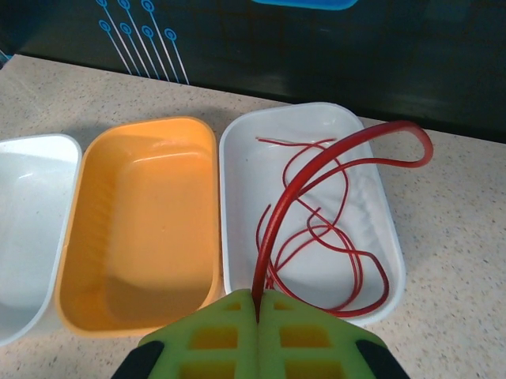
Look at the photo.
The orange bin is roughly 6 inches across.
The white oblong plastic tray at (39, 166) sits 17 inches from the camera.
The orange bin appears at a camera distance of 14 inches.
